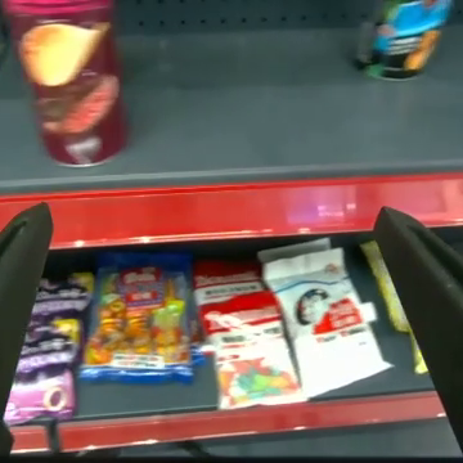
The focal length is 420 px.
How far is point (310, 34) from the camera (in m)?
0.502
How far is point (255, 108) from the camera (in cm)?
37.1
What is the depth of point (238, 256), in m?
0.786
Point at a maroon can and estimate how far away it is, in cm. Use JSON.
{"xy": [61, 27], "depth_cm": 24.6}
